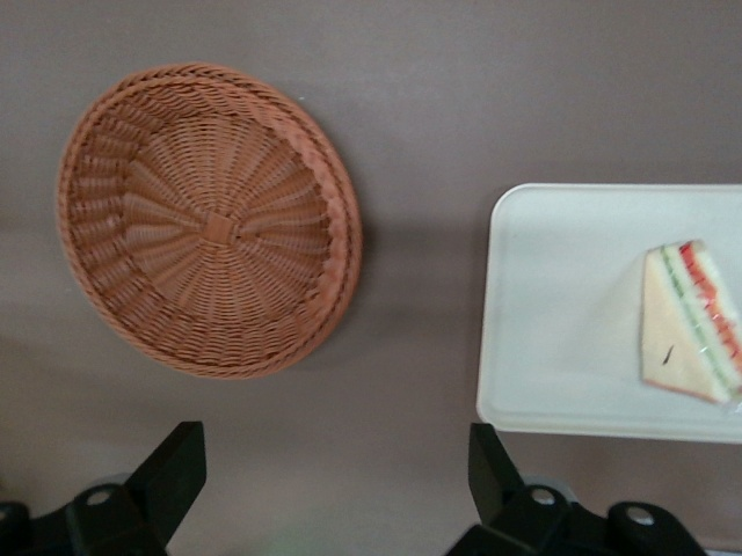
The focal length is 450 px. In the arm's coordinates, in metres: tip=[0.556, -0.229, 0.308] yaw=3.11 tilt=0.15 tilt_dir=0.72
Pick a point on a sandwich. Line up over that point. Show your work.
Sandwich: pixel (690, 323)
Spot straight below the gripper: (393, 255)
Offset right in the picture ≈ 0.261 m
Offset up in the picture ≈ -0.046 m
Picture right, in the arm's axes = (cos(yaw), sin(yaw)) = (cos(3.11), sin(3.11)) = (-1.000, 0.032)
Picture up, in the arm's axes = (-sin(yaw), cos(yaw)) = (-0.032, -1.000)
Move = offset right · picture right + offset up · picture up = 0.261 · (-1.000, 0.032) + (-0.046) · (-0.032, -1.000) = (-0.260, 0.054) m
New position = tip + move = (0.556, -0.229) + (-0.260, 0.054) = (0.296, -0.175) m
Length of the move = √((-0.260)² + 0.054²) = 0.266 m
Already lined up (within 0.02 m)? 0.266 ≥ 0.02, so no
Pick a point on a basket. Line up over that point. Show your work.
Basket: pixel (208, 219)
Spot straight below the gripper: (393, 255)
Offset right in the picture ≈ -0.186 m
Offset up in the picture ≈ 0.039 m
Picture right, in the arm's axes = (cos(yaw), sin(yaw)) = (cos(3.11), sin(3.11)) = (-1.000, 0.032)
Picture up, in the arm's axes = (-sin(yaw), cos(yaw)) = (-0.032, -1.000)
Move = offset right · picture right + offset up · picture up = -0.186 · (-1.000, 0.032) + 0.039 · (-0.032, -1.000) = (0.185, -0.045) m
New position = tip + move = (0.556, -0.229) + (0.185, -0.045) = (0.741, -0.274) m
Length of the move = √(0.185² + (-0.045)²) = 0.190 m
Already lined up (within 0.02 m)? 0.190 ≥ 0.02, so no
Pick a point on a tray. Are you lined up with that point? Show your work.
Tray: pixel (545, 348)
Spot straight below the gripper: (393, 255)
Offset right in the picture ≈ 0.158 m
Offset up in the picture ≈ -0.098 m
Picture right, in the arm's axes = (cos(yaw), sin(yaw)) = (cos(3.11), sin(3.11)) = (-1.000, 0.032)
Picture up, in the arm's axes = (-sin(yaw), cos(yaw)) = (-0.032, -1.000)
Move = offset right · picture right + offset up · picture up = 0.158 · (-1.000, 0.032) + (-0.098) · (-0.032, -1.000) = (-0.155, 0.103) m
New position = tip + move = (0.556, -0.229) + (-0.155, 0.103) = (0.401, -0.126) m
Length of the move = √((-0.155)² + 0.103²) = 0.186 m
Lined up (within 0.02 m)? 0.186 ≥ 0.02, so no
